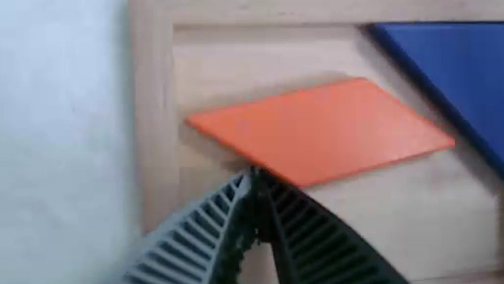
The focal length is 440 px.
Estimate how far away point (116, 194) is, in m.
0.123
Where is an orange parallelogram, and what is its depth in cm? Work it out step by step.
Pixel: (323, 132)
Endpoints: (310, 86), (332, 180)
Apparent size = √((332 - 310)² + (180 - 86)²) = 97 px
Physical size ≈ 2.9 cm
Depth = focal length × physical size / apparent size = 440 × 2.9 / 97 = 13.2 cm
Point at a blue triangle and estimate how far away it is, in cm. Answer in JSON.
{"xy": [469, 80], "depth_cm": 14.3}
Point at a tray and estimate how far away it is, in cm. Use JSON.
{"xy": [151, 113], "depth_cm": 12.6}
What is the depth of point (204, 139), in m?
0.133
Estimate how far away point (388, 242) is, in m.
0.146
